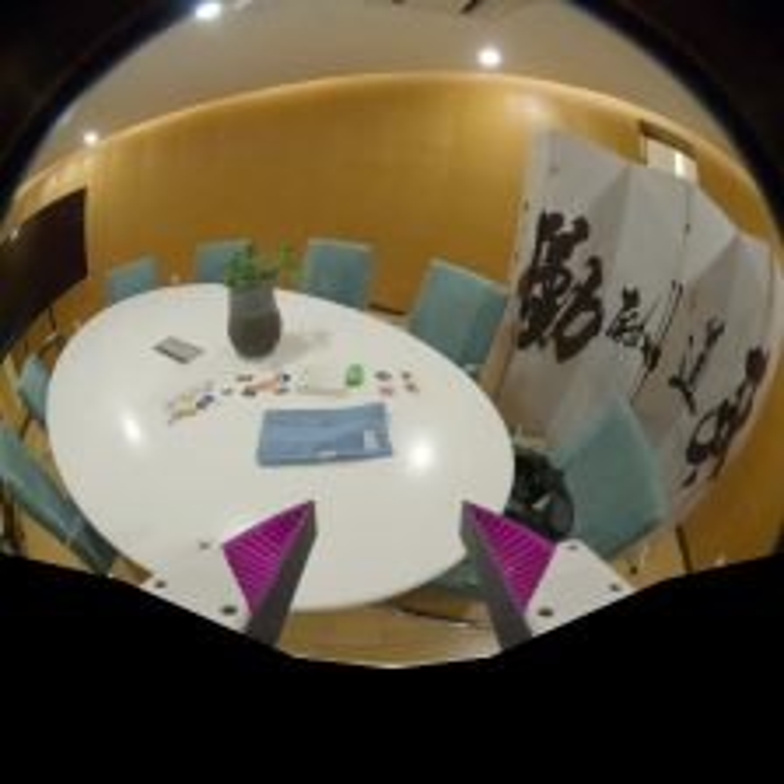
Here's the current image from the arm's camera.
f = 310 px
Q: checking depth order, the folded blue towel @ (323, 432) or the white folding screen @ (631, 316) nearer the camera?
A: the folded blue towel
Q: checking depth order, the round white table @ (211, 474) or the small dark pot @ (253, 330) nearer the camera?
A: the round white table
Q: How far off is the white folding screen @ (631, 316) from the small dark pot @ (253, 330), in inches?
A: 63.1 in
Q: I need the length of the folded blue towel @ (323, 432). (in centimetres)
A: 32.8 cm
